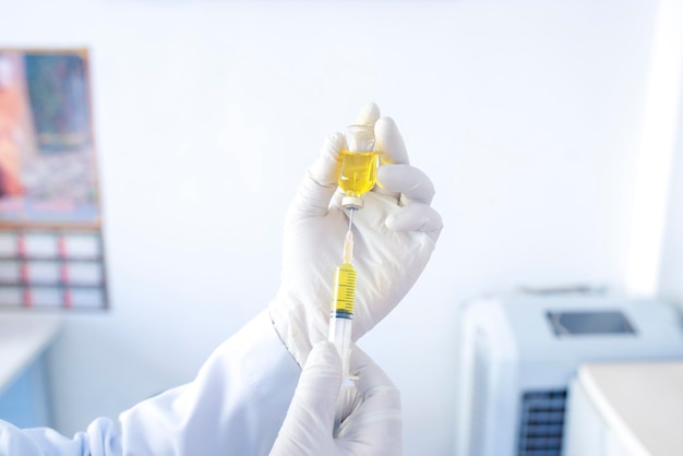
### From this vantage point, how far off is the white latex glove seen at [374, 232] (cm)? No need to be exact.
52 centimetres

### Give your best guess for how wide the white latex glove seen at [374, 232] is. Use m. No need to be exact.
0.11 metres

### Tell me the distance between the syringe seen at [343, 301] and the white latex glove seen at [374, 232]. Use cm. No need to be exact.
7 centimetres

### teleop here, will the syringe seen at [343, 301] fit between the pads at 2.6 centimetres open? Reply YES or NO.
YES

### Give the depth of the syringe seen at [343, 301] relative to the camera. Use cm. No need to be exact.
47 centimetres

